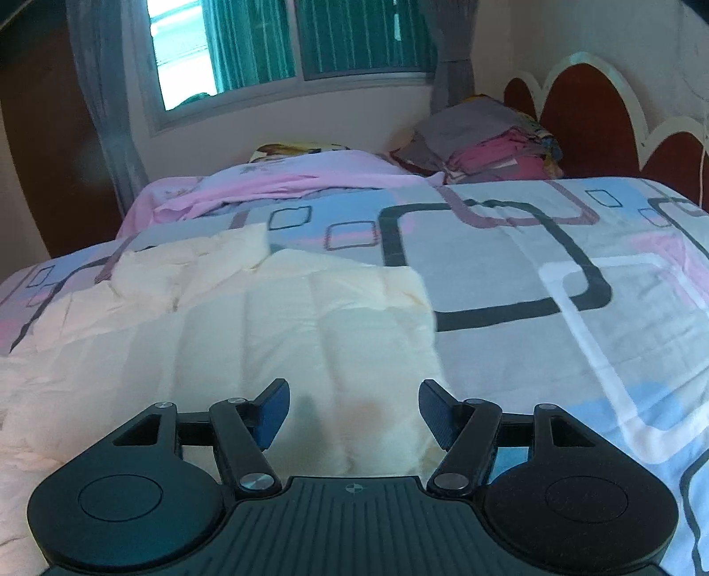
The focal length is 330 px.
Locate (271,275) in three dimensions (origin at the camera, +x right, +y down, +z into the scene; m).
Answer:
(-0.081, -0.031, 0.313)

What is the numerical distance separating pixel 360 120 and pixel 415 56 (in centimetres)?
51.7

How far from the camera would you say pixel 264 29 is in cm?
123.3

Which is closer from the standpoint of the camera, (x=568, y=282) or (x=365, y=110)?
(x=568, y=282)

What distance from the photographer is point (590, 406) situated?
0.196m

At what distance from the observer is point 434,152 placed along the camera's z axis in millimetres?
1297

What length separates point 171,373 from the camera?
0.787 ft

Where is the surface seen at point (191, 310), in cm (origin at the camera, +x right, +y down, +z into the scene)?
(-16.0, 0.3, 29.4)

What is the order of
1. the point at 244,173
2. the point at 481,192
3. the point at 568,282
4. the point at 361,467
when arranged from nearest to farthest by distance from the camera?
1. the point at 361,467
2. the point at 568,282
3. the point at 481,192
4. the point at 244,173

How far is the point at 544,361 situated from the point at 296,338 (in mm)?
202

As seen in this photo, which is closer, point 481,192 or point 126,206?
point 481,192

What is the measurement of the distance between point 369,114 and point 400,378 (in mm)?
1744

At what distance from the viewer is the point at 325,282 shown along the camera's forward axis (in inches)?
11.77

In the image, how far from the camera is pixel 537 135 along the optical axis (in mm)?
1078

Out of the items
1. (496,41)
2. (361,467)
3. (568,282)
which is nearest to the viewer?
(361,467)

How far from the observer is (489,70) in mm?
1401

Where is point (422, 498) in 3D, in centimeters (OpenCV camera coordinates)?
(1.2, 3.5, 5.2)

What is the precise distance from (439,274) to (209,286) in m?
0.237

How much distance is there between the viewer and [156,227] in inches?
20.60

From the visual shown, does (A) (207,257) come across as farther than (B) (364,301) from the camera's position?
Yes

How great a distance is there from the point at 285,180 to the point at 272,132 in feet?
3.812

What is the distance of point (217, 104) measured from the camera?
141.8 cm

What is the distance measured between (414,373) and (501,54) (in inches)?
80.00
